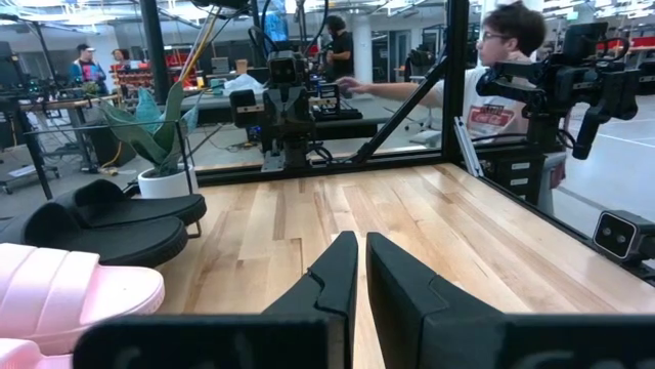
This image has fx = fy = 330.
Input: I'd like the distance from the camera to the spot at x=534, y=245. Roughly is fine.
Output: 0.46 m
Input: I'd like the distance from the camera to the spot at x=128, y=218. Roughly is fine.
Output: 0.43 m
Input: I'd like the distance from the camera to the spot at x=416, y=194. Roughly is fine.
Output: 0.65 m
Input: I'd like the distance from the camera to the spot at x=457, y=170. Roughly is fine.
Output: 0.74 m
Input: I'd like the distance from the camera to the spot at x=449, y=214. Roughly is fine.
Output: 0.56 m
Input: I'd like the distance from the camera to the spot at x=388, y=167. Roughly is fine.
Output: 0.81 m
